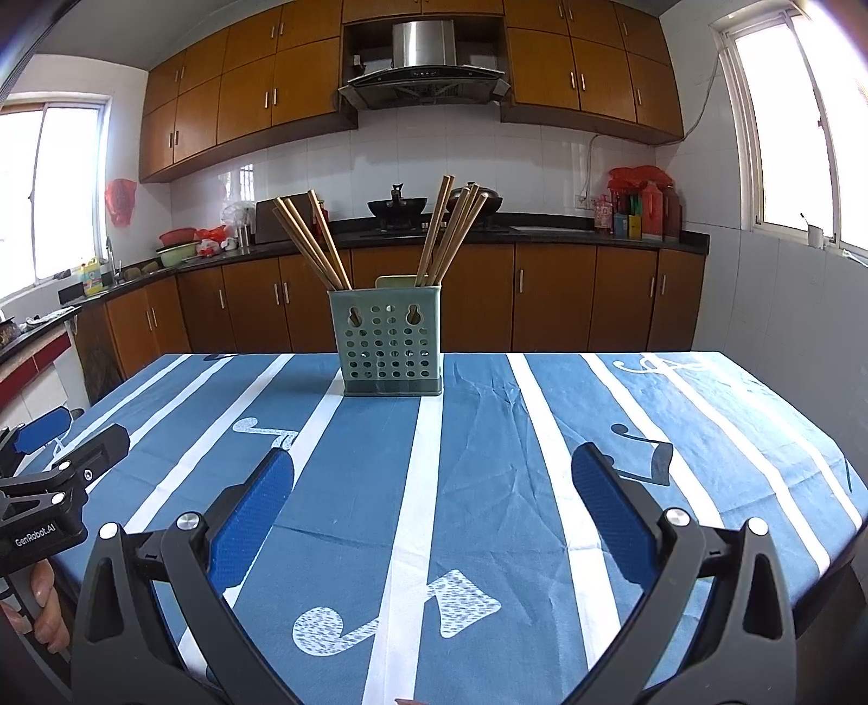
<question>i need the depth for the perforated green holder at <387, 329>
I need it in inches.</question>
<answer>Its depth is about 15.9 in.</answer>
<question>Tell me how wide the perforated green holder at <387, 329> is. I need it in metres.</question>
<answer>0.132 m, roughly.</answer>
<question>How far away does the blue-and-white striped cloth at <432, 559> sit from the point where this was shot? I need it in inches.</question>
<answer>About 8.5 in.</answer>
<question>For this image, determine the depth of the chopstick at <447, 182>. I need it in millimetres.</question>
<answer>304 mm.</answer>
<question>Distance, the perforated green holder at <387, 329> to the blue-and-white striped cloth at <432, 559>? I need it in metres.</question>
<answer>My estimate is 0.268 m.</answer>
